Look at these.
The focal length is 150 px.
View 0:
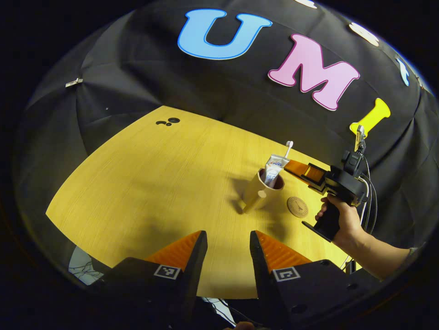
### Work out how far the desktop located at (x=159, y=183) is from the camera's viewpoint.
Approximately 34.3 cm

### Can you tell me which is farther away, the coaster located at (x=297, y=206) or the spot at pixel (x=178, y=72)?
The spot at pixel (x=178, y=72)

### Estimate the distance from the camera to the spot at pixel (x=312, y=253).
Approximately 27.1 cm

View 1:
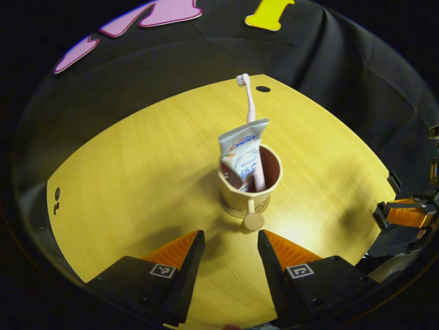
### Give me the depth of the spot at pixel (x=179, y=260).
Approximately 8.0 cm

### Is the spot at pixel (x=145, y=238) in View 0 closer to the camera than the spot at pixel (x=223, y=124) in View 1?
Yes

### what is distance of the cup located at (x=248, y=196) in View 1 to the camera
Approximately 14.6 cm

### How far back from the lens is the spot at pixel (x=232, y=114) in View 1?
Approximately 38.3 cm

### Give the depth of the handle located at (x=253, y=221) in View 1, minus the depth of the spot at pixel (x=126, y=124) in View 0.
-50.1 cm

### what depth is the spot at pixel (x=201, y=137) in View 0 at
Approximately 55.2 cm

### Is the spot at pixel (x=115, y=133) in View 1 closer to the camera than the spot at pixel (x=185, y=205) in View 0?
No

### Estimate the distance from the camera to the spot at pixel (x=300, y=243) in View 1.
Approximately 19.3 cm

